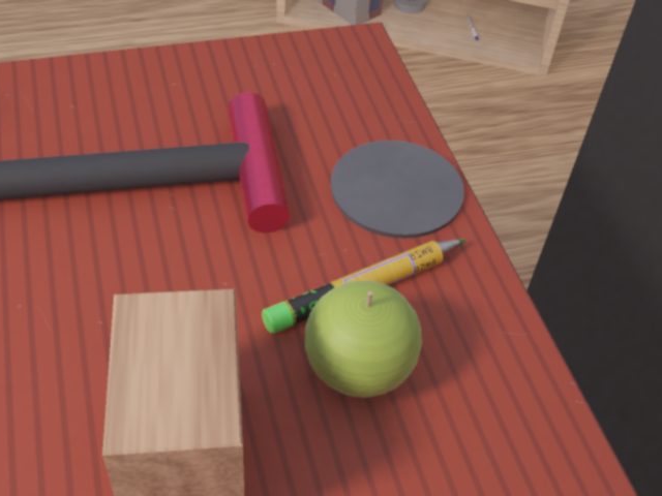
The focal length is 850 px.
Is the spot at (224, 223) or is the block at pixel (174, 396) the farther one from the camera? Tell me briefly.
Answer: The spot at (224, 223), I'd say.
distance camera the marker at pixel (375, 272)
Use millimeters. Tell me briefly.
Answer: Roughly 511mm from the viewpoint.
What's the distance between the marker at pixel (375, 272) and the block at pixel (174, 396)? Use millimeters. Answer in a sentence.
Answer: I get 182mm.
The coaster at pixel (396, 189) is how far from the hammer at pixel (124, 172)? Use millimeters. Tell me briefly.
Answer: 178mm
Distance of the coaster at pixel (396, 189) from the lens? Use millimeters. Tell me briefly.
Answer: Looks like 574mm.
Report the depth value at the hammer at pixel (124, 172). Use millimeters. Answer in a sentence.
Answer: The camera is 545mm from the hammer at pixel (124, 172).
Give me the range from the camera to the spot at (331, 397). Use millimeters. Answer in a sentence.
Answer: The camera is 469mm from the spot at (331, 397).
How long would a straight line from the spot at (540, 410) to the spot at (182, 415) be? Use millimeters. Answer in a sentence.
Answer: I'd say 213mm.
